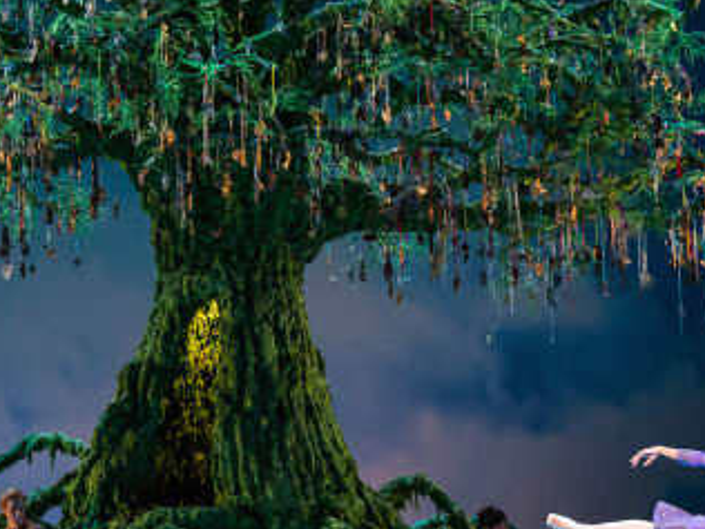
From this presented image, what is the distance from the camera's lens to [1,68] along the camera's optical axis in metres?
8.98

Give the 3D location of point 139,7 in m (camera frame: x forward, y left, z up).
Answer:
(9.02, 1.01, 1.22)

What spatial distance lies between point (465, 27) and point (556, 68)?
0.53 meters

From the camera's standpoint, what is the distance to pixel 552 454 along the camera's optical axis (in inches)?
491

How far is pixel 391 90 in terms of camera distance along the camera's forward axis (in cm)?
973

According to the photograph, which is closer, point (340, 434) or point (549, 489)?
point (340, 434)

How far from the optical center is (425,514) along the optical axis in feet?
45.0

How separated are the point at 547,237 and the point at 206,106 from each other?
7.72 ft

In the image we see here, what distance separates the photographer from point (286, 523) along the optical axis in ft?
31.7

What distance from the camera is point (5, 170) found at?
9.38m

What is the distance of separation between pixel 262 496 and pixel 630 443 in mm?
3648

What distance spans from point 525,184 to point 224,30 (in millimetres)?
1751

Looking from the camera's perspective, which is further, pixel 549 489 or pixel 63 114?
pixel 549 489

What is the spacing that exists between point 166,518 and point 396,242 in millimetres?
2408

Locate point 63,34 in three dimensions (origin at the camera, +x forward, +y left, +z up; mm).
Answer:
(8969, 1369, 1090)

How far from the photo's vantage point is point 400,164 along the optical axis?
9429 millimetres

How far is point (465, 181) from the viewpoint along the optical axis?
9.76 metres

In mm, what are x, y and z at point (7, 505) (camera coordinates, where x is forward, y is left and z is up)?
(9094, 1654, -1158)

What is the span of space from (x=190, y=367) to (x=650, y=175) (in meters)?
2.61

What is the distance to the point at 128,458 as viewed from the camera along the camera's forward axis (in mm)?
9972
